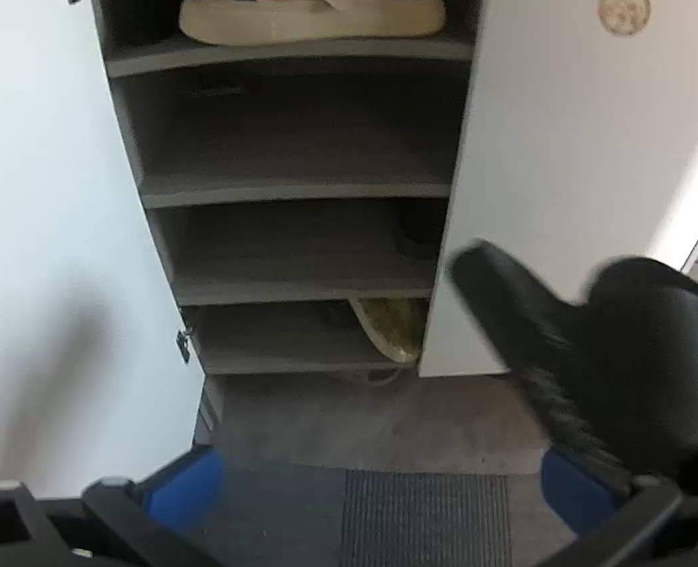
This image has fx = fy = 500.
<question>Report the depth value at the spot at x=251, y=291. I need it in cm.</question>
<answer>~71.8cm</answer>
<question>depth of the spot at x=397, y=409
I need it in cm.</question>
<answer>~100.9cm</answer>
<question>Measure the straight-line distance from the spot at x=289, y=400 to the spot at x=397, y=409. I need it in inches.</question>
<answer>~9.1in</answer>
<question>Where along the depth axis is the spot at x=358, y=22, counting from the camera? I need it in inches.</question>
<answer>~15.7in</answer>
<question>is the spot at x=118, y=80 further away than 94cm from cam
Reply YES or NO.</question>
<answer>NO</answer>
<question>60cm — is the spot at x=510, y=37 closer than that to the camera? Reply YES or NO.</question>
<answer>YES</answer>
